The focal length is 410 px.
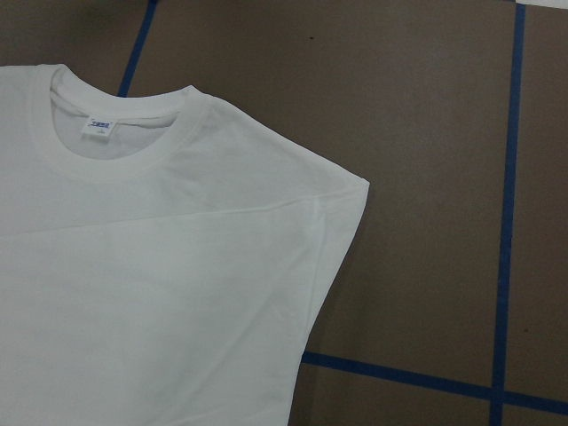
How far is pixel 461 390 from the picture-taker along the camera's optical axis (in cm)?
33.9

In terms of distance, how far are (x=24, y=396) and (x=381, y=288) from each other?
0.322 meters

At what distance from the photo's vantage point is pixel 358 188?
392mm

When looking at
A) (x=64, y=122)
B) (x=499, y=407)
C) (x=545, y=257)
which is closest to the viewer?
(x=499, y=407)

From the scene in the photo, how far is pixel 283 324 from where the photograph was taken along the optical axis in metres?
0.359

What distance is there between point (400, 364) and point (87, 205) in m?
0.324

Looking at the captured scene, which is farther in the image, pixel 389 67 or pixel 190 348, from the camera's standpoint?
pixel 389 67

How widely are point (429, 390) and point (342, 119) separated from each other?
10.25 inches

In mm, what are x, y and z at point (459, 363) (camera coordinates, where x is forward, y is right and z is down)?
(345, 147, 128)

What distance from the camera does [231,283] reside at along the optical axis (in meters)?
0.371

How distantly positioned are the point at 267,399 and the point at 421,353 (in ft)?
0.443

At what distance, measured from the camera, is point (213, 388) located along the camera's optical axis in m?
0.344

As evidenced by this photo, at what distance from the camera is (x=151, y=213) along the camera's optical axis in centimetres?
39.4

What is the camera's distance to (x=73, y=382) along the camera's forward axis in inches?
13.82

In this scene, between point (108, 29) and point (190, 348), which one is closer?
point (190, 348)

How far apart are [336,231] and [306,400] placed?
0.148 m

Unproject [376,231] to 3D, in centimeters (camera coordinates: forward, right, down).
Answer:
(38.1, 8.5, 1.8)

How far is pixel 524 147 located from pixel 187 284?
1.136 feet

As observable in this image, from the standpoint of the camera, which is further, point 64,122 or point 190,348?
point 64,122

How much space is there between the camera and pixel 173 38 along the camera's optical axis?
17.78 inches

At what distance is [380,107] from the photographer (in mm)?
417

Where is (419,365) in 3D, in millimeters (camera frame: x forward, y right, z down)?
(346, 113, 130)

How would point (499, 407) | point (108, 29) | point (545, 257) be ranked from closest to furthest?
point (499, 407)
point (545, 257)
point (108, 29)
